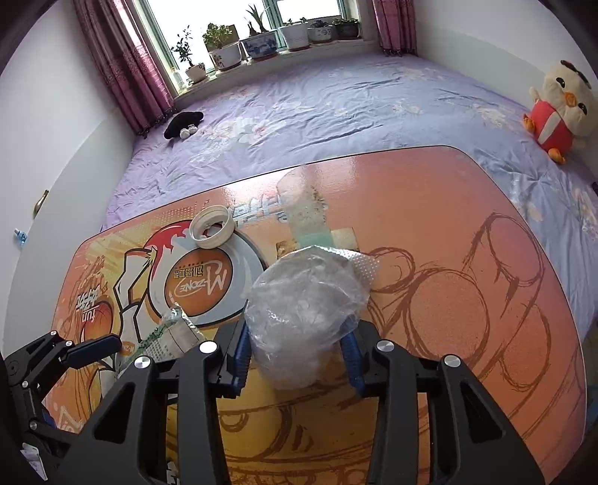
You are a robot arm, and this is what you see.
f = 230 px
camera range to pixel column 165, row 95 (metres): 1.04
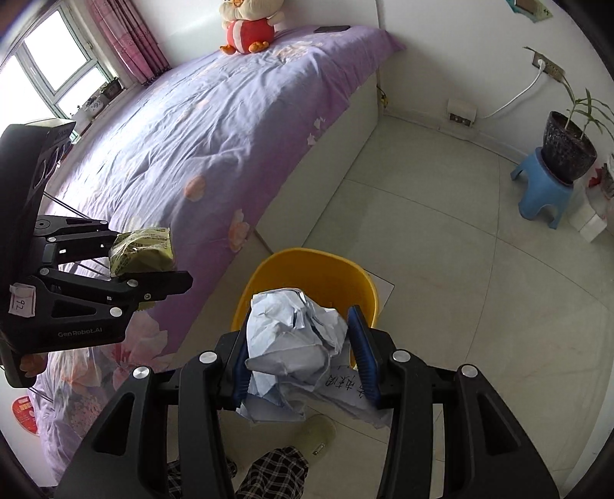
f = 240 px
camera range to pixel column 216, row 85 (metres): 0.66
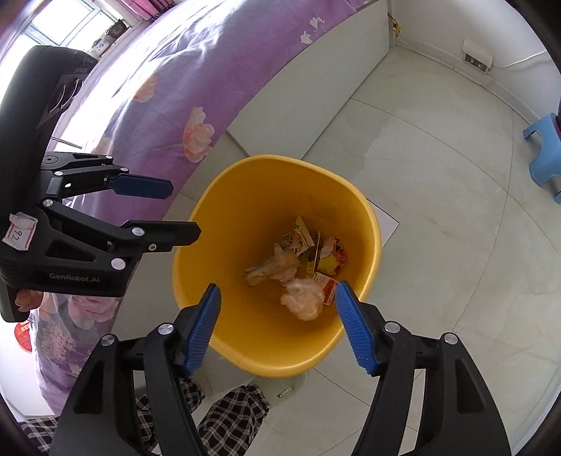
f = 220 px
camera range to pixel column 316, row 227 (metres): 0.40
